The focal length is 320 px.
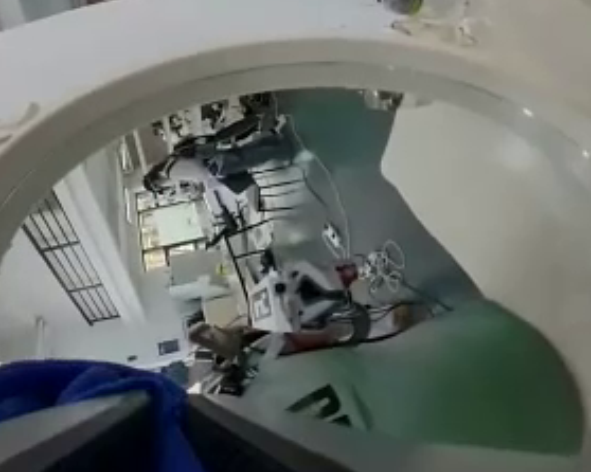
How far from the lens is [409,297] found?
7.458 feet

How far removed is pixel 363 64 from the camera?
39.5cm

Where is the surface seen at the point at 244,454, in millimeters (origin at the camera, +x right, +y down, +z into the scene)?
(-9, 57, 75)

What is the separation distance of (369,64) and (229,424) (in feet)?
1.398

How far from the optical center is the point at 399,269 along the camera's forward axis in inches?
91.71

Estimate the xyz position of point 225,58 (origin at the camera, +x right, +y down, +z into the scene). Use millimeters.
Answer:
(-66, -201, 330)

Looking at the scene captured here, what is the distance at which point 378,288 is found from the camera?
2624 millimetres

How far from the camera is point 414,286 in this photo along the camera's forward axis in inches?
87.21

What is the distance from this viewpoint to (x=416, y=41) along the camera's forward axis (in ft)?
1.275

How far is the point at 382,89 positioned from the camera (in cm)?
42.0

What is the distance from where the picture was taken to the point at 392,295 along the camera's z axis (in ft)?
8.044

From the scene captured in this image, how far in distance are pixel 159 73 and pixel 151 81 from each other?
0.013m

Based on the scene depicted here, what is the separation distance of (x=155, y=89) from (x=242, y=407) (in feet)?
1.044

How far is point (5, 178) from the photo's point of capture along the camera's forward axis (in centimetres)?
16.5

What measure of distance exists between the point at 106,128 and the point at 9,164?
0.378 ft

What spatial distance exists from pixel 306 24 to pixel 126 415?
48.3 cm

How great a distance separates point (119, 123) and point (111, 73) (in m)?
0.054

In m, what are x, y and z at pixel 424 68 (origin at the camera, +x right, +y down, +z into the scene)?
(0.173, -0.203, 0.397)
